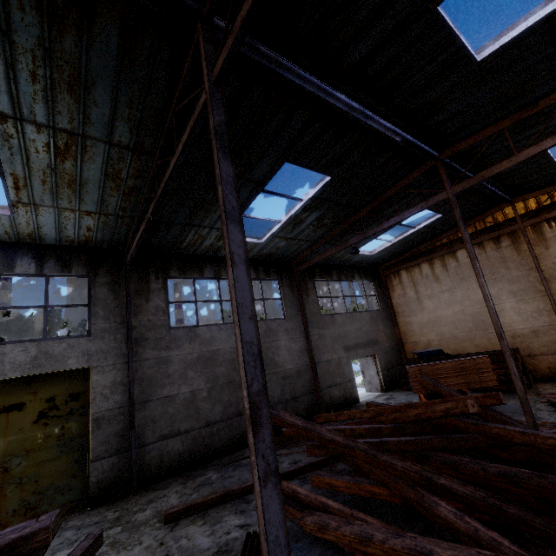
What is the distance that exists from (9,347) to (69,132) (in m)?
6.23

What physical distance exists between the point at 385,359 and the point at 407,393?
2.38 m

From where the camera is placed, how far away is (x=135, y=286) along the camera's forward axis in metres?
10.1

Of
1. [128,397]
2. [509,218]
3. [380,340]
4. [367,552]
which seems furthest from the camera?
[380,340]

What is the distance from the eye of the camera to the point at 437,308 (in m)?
16.8

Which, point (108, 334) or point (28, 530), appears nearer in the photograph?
point (28, 530)

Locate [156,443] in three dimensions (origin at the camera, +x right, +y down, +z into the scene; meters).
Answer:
(-3.97, 5.42, 9.11)

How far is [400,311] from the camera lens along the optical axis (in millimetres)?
18625

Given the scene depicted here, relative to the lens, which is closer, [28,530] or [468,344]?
[28,530]

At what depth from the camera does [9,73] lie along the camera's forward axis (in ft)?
15.0

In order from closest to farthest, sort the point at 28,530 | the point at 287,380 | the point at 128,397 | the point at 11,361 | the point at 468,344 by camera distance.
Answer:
the point at 28,530, the point at 11,361, the point at 128,397, the point at 287,380, the point at 468,344

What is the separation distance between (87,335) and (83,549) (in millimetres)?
6052

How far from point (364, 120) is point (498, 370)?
500 inches

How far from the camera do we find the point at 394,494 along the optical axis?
522 centimetres

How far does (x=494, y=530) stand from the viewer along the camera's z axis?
13.8 ft

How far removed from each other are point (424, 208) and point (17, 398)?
1357 cm

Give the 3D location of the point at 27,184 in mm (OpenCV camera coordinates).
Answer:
(-6026, -2245, 6684)

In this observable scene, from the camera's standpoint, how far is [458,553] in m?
3.38

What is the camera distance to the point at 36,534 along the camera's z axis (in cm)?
318

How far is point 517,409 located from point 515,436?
6.58 meters

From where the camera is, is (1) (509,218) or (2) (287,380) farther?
(1) (509,218)

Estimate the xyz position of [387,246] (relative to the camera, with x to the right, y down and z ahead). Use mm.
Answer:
(6336, -1843, 16156)

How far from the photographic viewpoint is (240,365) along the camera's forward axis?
305 centimetres
